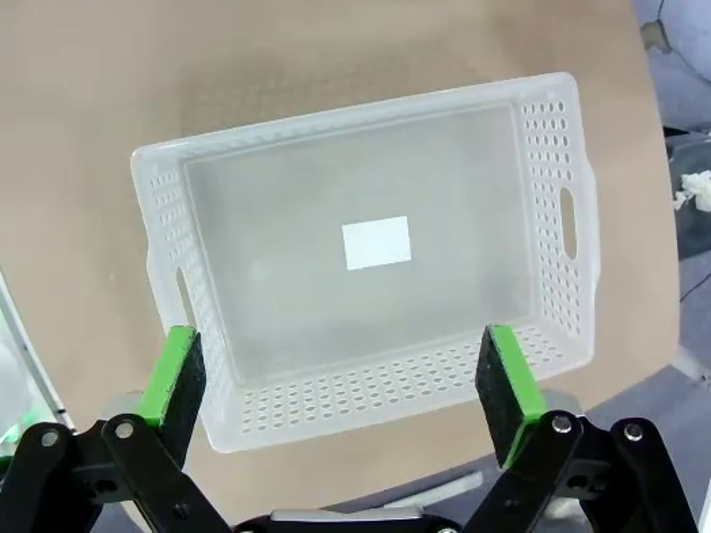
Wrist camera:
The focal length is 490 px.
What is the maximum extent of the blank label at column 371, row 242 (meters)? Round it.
0.05 m.
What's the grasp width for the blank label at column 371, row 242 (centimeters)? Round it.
3 cm.
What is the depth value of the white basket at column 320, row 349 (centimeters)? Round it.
39 cm.
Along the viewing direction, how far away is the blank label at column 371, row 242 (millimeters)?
375 mm.
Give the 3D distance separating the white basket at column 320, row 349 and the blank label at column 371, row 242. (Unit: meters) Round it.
0.10 m.
